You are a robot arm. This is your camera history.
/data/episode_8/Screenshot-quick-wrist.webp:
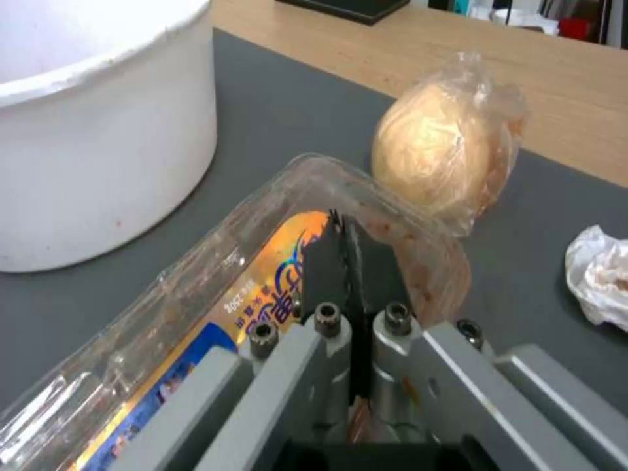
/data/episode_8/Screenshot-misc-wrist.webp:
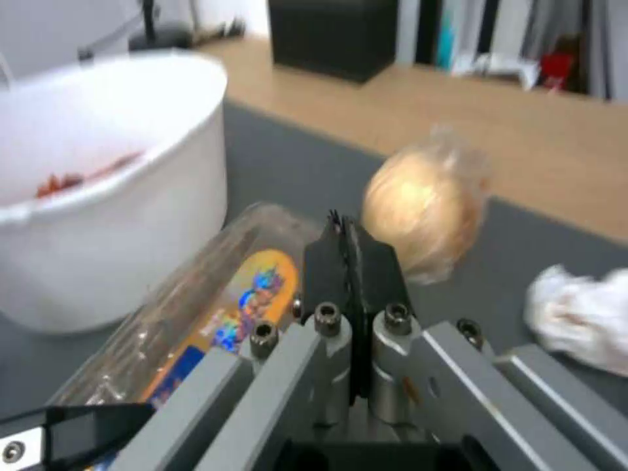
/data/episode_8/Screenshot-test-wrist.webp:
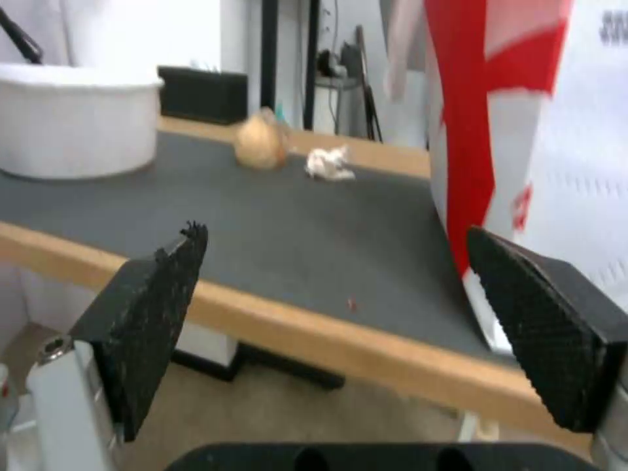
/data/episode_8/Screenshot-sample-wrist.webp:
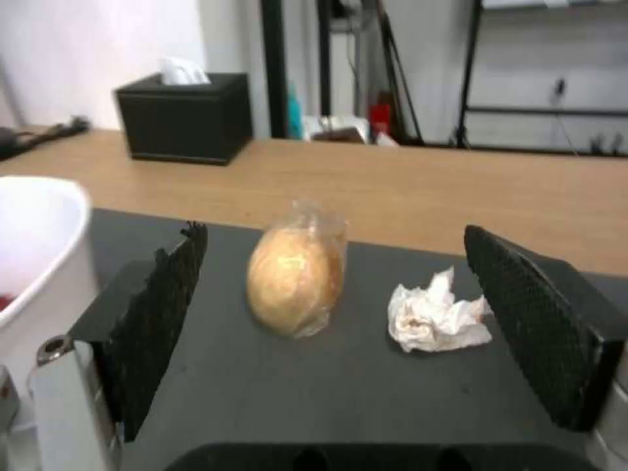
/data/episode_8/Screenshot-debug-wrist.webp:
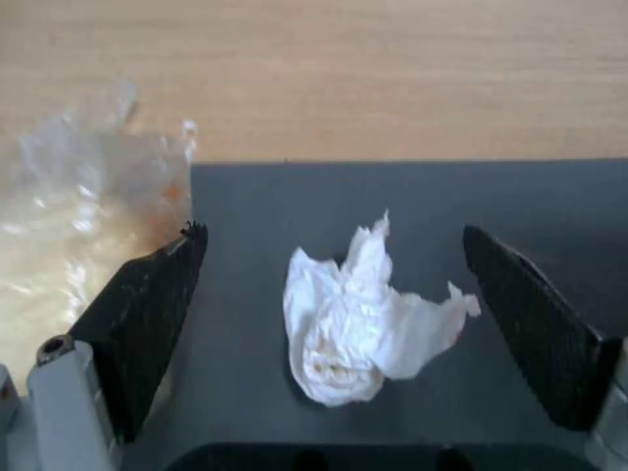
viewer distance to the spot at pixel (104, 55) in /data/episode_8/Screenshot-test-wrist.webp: 39 inches.
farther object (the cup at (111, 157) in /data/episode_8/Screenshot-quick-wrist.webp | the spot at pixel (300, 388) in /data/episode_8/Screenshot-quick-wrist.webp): The cup at (111, 157) in /data/episode_8/Screenshot-quick-wrist.webp.
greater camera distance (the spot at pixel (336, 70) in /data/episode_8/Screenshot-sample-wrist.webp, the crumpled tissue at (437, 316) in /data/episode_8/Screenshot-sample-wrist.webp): The spot at pixel (336, 70) in /data/episode_8/Screenshot-sample-wrist.webp.
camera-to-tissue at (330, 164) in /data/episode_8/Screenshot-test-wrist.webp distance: 20 inches.
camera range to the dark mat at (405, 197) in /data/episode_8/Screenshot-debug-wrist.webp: 8 inches.
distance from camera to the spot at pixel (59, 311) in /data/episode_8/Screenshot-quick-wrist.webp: 7 inches.
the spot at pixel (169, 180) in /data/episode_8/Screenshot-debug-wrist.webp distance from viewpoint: 6 inches.
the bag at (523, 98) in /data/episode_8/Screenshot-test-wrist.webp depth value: 8 inches.
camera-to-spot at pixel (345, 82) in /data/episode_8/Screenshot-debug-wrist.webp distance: 11 inches.
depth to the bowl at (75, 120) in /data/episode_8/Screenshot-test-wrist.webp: 15 inches.
